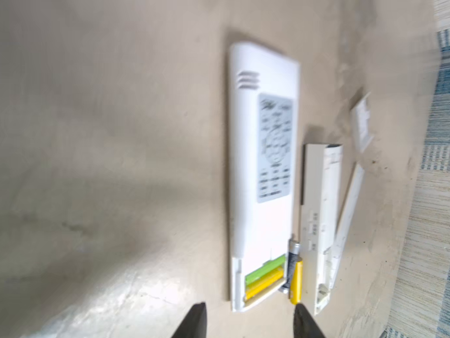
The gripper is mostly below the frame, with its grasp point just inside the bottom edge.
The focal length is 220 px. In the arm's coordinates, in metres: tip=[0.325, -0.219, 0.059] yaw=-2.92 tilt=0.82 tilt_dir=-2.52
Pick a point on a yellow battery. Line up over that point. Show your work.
Yellow battery: at (257, 286)
Going straight down, the gripper lands at: (189, 274)
Gap right in the image ≈ 0.044 m
Gap up in the image ≈ -0.021 m
Image right, in the arm's axes = (cos(yaw), sin(yaw)) = (cos(-2.92), sin(-2.92)) = (-0.976, -0.220)
Image up, in the arm's axes = (-sin(yaw), cos(yaw)) = (0.220, -0.976)
Move = gap right × image right + gap up × image up = 0.044 × (-0.976, -0.220) + (-0.021) × (0.220, -0.976) = (-0.048, 0.011) m
Target = tip + move = (0.325, -0.219) + (-0.048, 0.011) = (0.277, -0.208) m
Distance to move = √((-0.048)² + 0.011²) = 0.049 m
Lined up already (within 0.02 m)? 0.049 ≥ 0.02, so no
